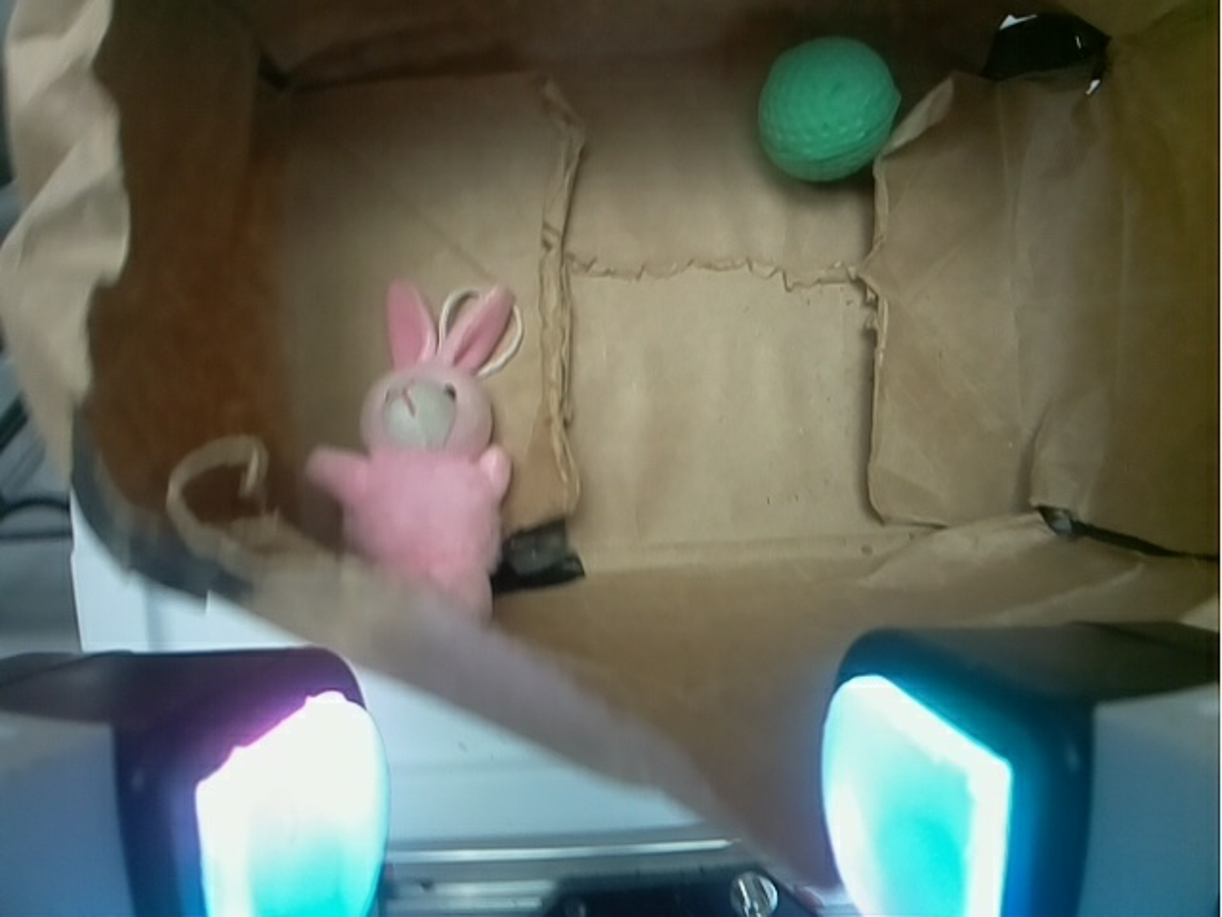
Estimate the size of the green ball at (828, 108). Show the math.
Actual span ≈ 3.9 cm
Endpoints: (828, 39), (828, 180)
Apparent span = 180 − 39 = 141 px
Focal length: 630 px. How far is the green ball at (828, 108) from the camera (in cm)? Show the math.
Depth = focal length × actual span ÷ apparent span = 630 × 3.9 ÷ 141 = 17.4 cm
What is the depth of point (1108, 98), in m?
0.167
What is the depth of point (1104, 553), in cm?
17.1
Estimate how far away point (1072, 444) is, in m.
0.194
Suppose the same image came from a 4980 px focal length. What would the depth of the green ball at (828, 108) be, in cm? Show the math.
Depth = focal length × actual span ÷ apparent span = 4980 × 3.9 ÷ 141 = 137.7 cm
